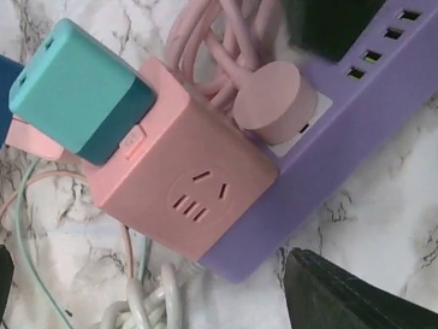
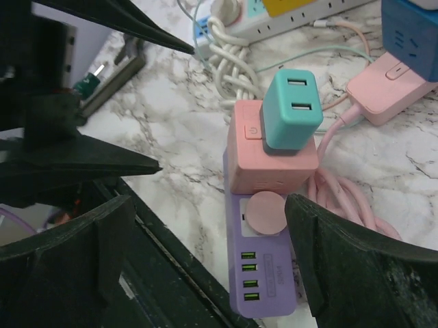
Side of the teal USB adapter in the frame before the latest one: left.
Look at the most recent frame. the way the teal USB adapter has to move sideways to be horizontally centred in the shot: left.
